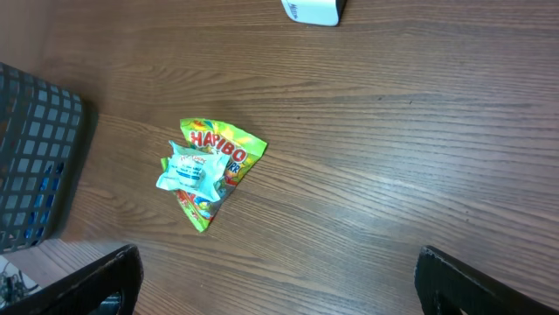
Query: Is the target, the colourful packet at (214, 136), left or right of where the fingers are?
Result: left
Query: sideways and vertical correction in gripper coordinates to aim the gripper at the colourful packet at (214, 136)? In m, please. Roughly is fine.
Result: left: 0.10, then down: 0.09
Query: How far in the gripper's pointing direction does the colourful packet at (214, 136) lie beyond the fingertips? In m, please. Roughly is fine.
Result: 0.35
